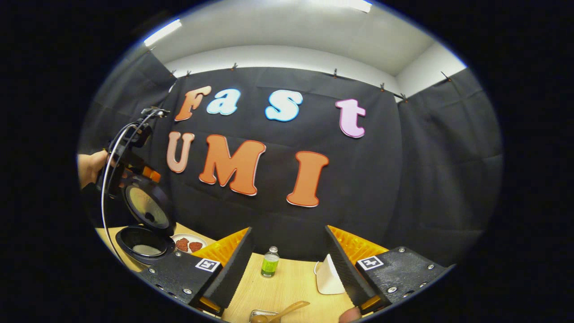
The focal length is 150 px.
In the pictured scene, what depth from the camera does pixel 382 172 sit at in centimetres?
69.0

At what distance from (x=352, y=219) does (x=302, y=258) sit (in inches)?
14.68

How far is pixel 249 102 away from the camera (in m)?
0.770

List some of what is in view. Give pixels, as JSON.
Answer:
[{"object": "rice cooker", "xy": [144, 244]}]

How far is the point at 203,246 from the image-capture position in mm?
507

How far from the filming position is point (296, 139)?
2.393ft

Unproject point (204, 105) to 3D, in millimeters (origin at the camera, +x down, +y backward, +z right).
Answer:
(-463, -782, -575)

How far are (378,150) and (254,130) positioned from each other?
0.717m

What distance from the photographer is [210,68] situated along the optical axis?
856mm

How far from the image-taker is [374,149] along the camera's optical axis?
28.11 inches

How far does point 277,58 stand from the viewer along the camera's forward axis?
1.126 m

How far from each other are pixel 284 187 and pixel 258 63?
133.9cm

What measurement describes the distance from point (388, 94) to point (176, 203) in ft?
5.882

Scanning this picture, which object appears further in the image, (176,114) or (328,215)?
(176,114)

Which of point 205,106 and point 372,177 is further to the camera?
point 205,106

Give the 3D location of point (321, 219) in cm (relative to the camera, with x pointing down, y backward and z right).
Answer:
(31.3, -66.7, 16.9)

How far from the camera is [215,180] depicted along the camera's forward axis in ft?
2.343
